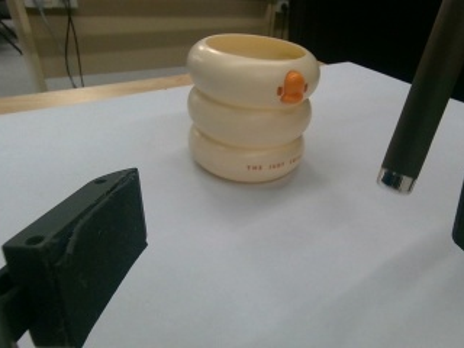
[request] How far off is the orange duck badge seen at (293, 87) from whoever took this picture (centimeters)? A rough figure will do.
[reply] 21 cm
